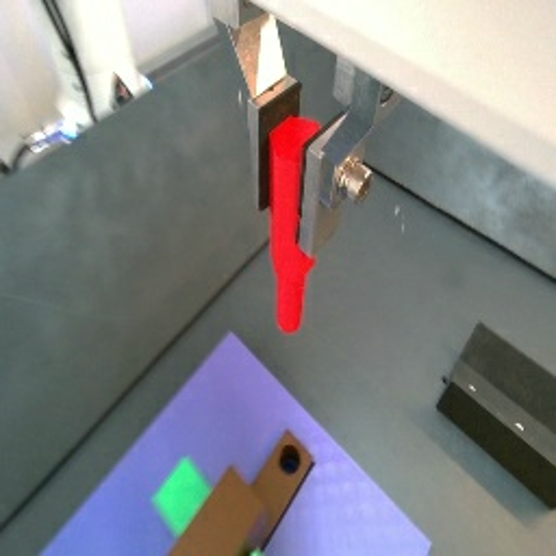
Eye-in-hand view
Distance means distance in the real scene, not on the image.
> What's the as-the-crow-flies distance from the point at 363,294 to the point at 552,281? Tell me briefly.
Just about 260 mm.
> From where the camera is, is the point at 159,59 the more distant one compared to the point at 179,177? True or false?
True
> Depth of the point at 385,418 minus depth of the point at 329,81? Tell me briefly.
My estimate is -204 mm.
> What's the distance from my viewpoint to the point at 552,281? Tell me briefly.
Estimated at 459 mm.
